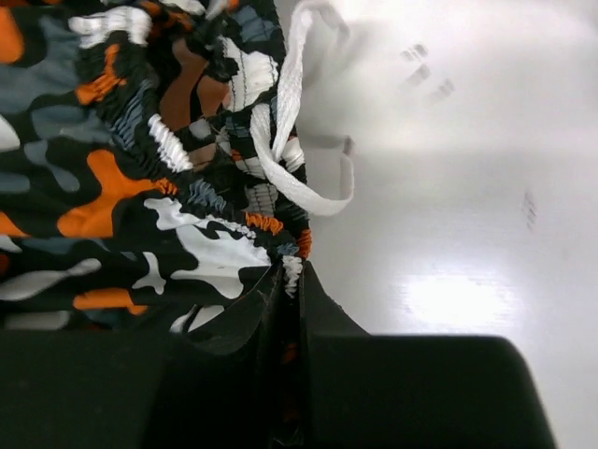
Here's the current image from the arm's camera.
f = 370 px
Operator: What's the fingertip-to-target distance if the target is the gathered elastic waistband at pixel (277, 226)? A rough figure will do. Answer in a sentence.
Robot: The gathered elastic waistband at pixel (277, 226) lies roughly 0.02 m from the fingertips.
